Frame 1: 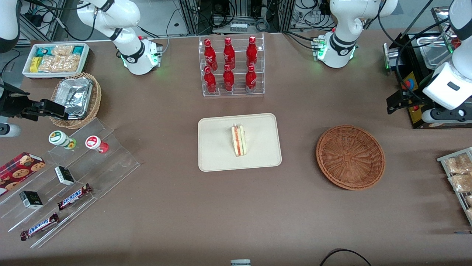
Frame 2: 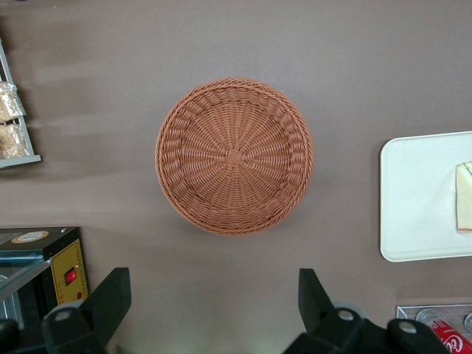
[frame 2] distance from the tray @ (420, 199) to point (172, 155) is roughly 52 cm
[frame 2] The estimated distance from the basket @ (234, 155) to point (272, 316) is 38 cm.
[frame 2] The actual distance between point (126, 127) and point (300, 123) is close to 34 cm.
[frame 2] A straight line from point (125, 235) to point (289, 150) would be 39 cm long.
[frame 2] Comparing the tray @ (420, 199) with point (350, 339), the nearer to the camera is point (350, 339).
